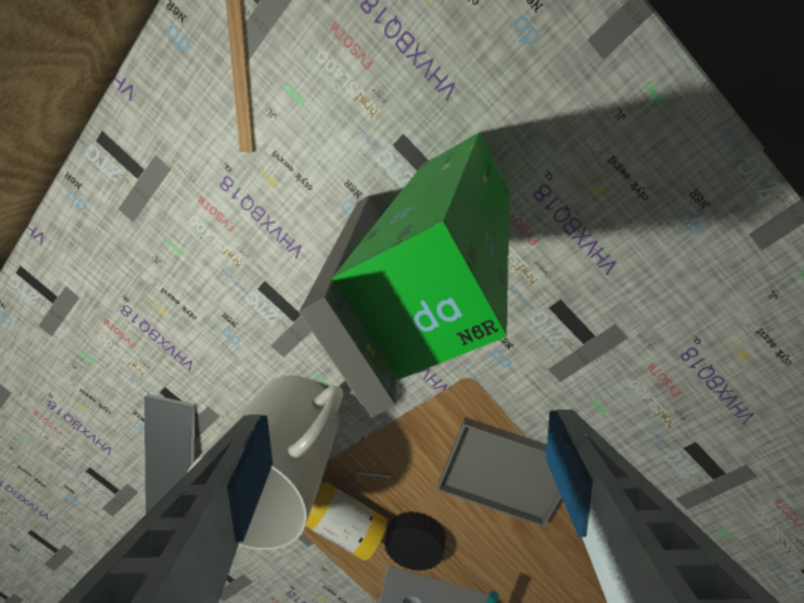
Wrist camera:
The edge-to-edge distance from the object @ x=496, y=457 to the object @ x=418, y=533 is 0.043 m.
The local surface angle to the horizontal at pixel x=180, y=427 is 9 degrees.
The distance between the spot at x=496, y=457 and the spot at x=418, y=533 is 0.109 m.
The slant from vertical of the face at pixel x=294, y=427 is 5 degrees.
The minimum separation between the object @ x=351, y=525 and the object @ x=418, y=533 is 0.007 m.
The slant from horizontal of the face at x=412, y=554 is 0 degrees.
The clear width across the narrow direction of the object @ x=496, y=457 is 0.076 m.
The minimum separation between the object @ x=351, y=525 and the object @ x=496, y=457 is 0.063 m.
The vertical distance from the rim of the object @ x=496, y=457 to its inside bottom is 0.008 m.
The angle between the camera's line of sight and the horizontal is 63 degrees.
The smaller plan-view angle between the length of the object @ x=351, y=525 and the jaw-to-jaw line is 33 degrees.
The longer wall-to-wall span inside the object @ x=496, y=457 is 0.097 m.
